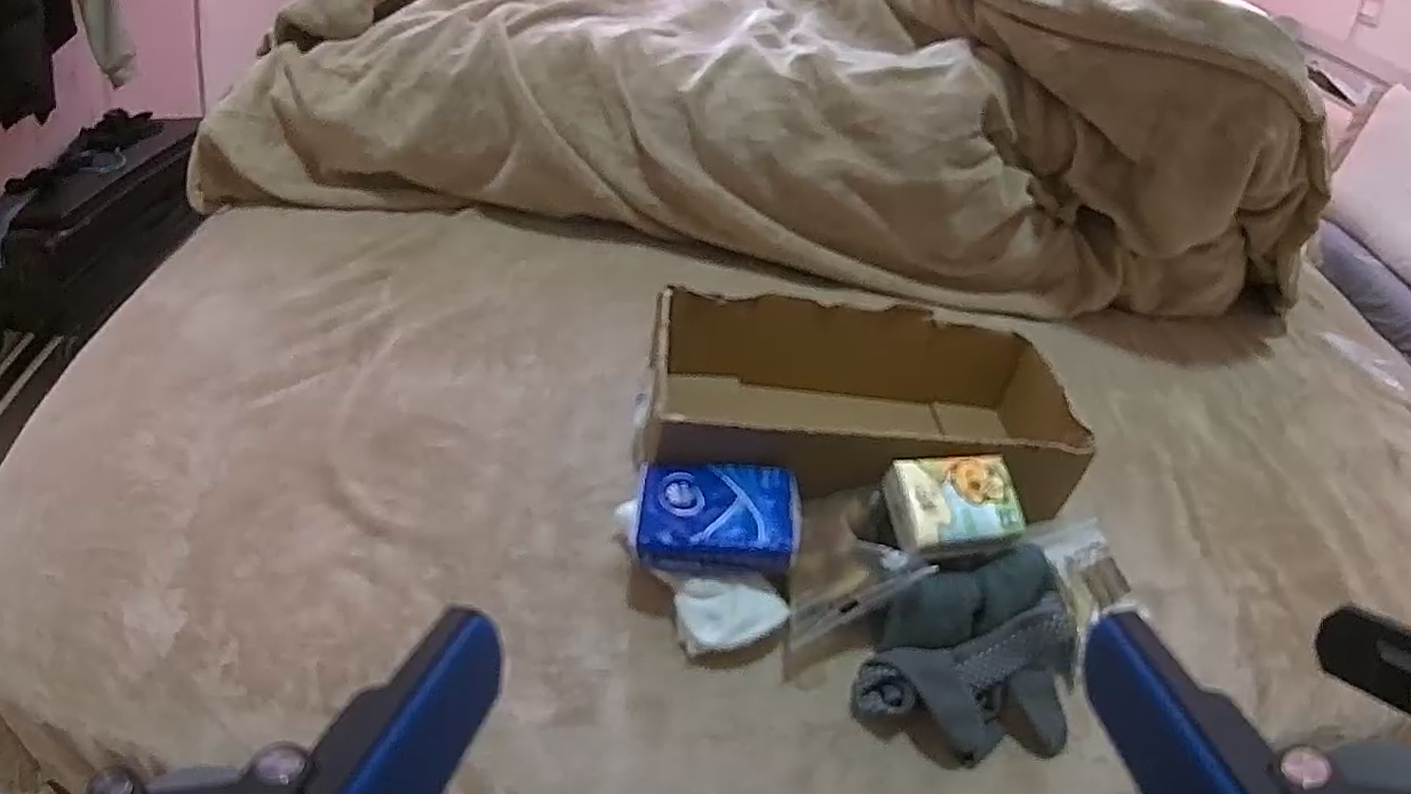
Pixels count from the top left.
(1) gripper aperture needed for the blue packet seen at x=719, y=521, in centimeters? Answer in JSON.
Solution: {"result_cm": 7.4}
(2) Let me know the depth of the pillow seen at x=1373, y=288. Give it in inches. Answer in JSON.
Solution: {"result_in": 40.3}
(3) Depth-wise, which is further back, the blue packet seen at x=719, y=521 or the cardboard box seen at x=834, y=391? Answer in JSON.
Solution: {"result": "cardboard box"}
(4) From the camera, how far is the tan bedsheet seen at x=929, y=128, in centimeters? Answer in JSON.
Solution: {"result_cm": 54.7}
